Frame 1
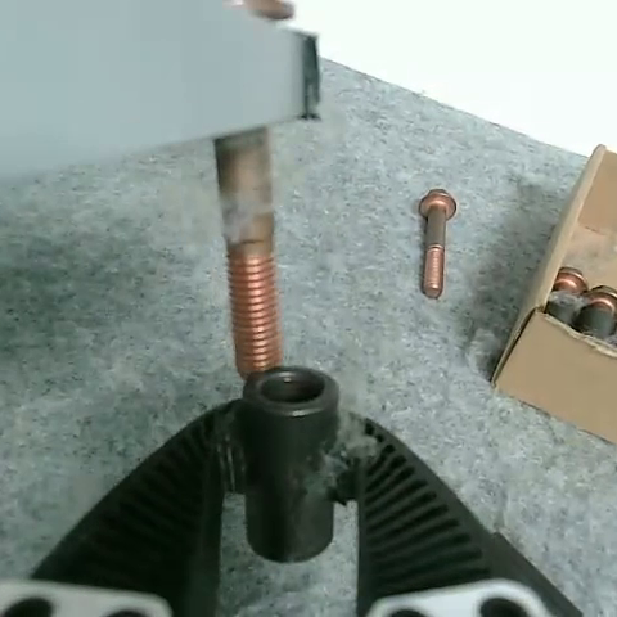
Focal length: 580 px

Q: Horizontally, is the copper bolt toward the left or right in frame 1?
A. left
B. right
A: B
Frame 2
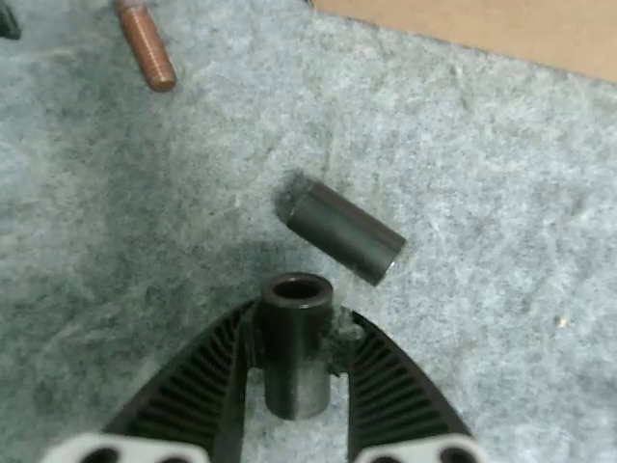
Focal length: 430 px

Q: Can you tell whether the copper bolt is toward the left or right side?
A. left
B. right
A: A
